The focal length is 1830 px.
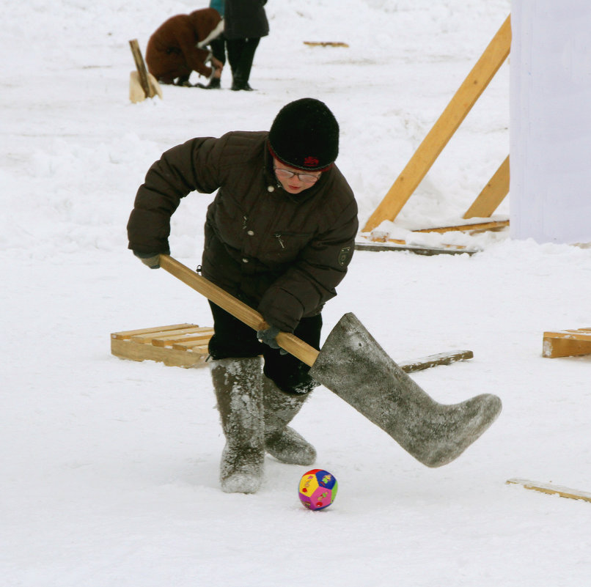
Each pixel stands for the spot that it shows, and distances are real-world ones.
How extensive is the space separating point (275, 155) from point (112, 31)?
30762 mm

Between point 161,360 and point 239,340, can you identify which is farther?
point 161,360

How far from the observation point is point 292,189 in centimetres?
538

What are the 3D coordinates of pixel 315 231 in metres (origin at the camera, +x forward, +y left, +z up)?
(5.54, -0.06, 0.19)

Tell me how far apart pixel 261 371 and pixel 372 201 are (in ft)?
36.6

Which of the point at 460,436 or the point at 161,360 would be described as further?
the point at 161,360

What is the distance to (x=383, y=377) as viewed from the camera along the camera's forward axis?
5.46 m

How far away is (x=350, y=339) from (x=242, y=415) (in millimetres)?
523

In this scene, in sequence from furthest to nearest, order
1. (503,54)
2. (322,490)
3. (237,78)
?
(237,78)
(503,54)
(322,490)

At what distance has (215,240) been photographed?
5.94 metres

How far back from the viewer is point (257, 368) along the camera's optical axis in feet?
19.2

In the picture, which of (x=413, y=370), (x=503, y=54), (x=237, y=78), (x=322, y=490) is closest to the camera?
(x=322, y=490)

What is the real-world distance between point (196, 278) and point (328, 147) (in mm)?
723

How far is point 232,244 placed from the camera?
18.7 ft

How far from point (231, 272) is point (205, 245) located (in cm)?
33

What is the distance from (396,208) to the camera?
615 inches

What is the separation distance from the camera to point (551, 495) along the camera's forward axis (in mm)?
5113

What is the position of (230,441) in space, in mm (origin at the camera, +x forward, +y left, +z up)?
(5781, 205, -467)

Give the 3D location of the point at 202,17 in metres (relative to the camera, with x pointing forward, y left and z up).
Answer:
(24.31, 1.24, 3.65)

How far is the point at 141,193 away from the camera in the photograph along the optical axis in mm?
5699

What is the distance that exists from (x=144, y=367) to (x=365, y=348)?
10.7ft

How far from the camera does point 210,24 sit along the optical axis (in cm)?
2453
